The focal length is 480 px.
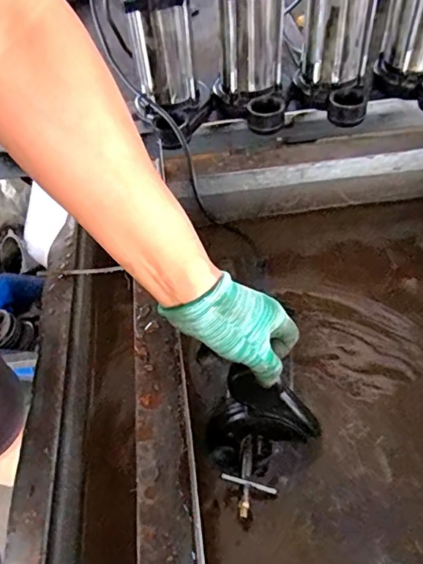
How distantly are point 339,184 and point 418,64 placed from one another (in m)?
0.222

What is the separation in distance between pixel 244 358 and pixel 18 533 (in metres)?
0.231

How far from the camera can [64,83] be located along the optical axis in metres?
0.348

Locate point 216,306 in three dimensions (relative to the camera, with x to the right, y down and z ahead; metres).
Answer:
(0.004, 0.021, 0.409)

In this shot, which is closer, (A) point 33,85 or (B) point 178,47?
(A) point 33,85

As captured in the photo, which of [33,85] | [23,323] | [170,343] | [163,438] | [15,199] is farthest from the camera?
[15,199]

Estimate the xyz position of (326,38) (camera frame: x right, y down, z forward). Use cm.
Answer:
(16.2, -34.3, 69.6)

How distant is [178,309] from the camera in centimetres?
41.6

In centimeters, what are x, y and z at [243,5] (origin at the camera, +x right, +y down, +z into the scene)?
(4.3, -37.5, 67.0)

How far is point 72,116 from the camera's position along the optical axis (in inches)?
13.88

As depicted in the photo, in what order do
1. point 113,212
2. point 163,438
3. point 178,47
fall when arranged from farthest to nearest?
point 178,47 > point 163,438 > point 113,212

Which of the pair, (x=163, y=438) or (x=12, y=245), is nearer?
(x=163, y=438)

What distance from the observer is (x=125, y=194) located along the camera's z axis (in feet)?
1.225

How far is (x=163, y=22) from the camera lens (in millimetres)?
664

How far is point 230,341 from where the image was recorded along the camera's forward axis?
16.15 inches

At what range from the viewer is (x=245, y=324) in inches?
16.34

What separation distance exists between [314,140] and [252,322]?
18.78 inches

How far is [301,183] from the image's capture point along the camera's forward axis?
70.5 cm

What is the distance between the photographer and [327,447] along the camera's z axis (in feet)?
1.959

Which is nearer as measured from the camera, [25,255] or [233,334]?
[233,334]

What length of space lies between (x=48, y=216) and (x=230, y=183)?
95.8cm

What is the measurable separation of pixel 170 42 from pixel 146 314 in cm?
40.4

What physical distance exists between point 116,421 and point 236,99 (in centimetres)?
50.3
